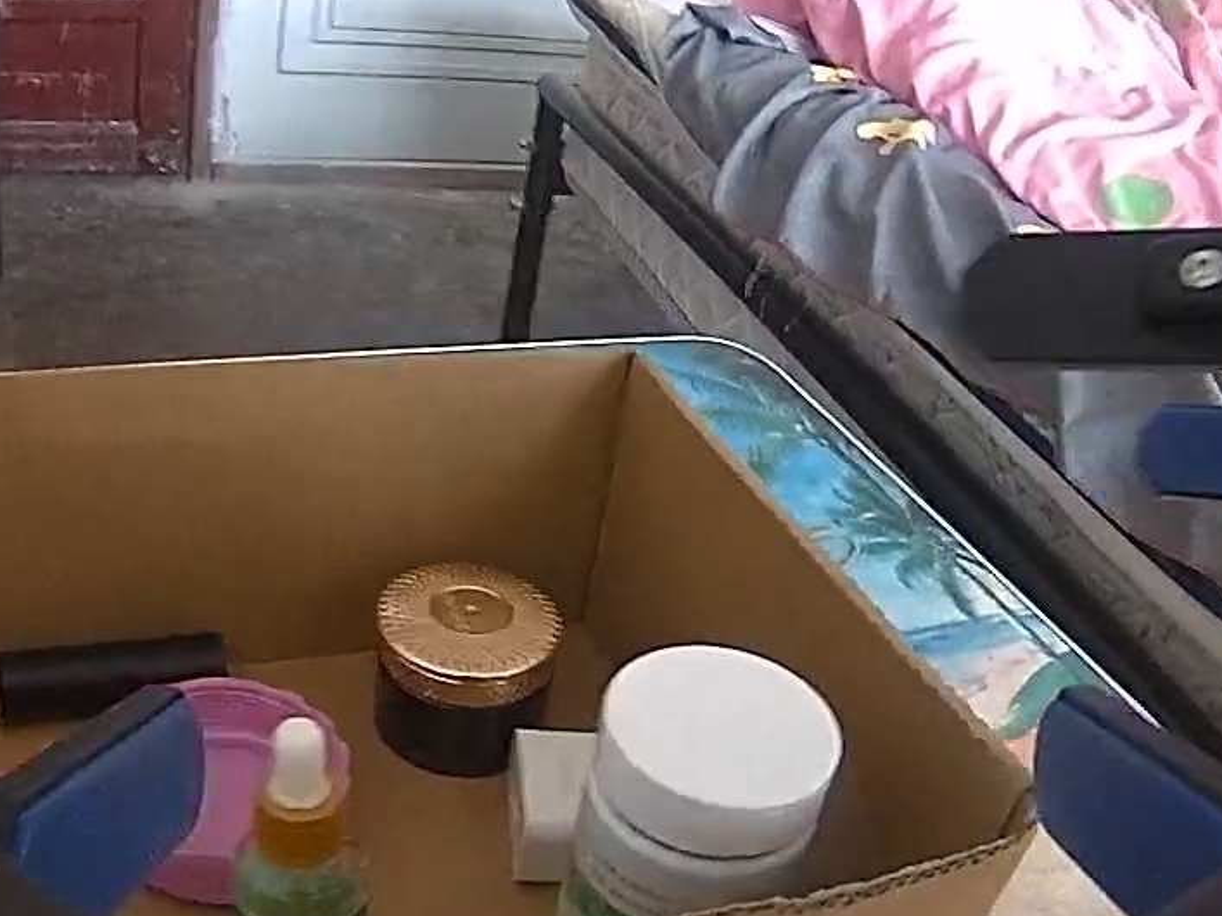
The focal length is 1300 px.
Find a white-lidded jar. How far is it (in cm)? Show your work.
Pixel: (718, 750)
Opposite edges: (588, 781), (814, 830)
Span in the image = sqrt((814 - 588)^2 + (830 - 781)^2) = 231 px
Actual span: about 5.0 cm
Distance from the camera = focal length * actual span / span in the image = 1300 * 5.0 / 231 = 28.1 cm
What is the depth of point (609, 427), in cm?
43.6
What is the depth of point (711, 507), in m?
0.381
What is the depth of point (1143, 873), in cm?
10.9
